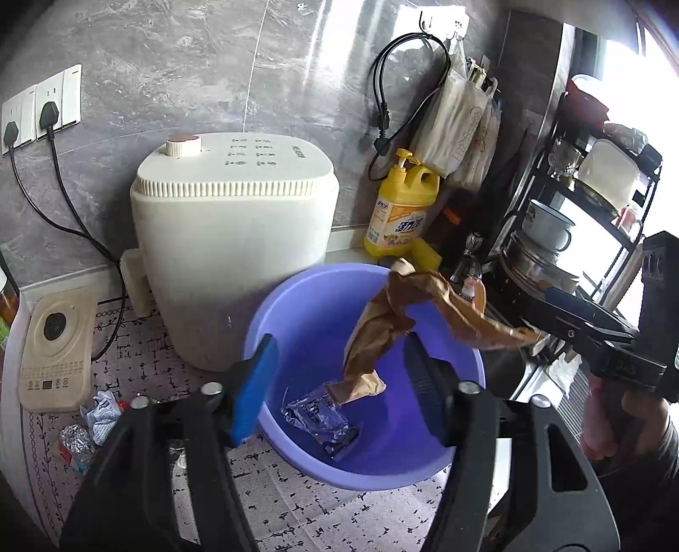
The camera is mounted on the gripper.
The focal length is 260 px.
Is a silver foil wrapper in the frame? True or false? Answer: true
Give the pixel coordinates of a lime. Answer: not in frame
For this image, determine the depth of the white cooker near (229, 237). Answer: 0.184 m
